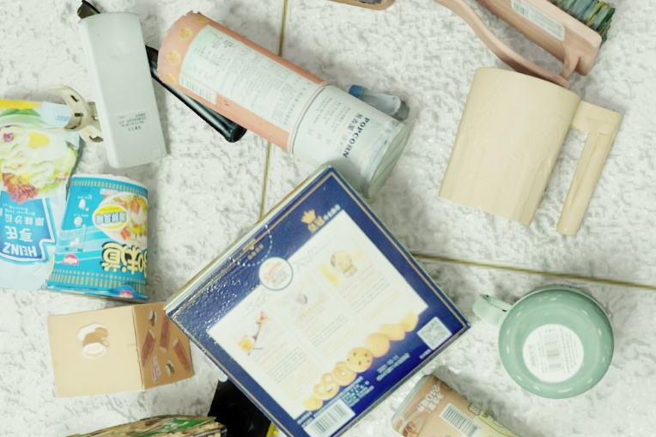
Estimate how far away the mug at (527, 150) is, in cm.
62.4
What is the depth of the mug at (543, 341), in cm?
61.1
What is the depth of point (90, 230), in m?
0.692
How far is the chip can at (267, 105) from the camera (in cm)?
67.3
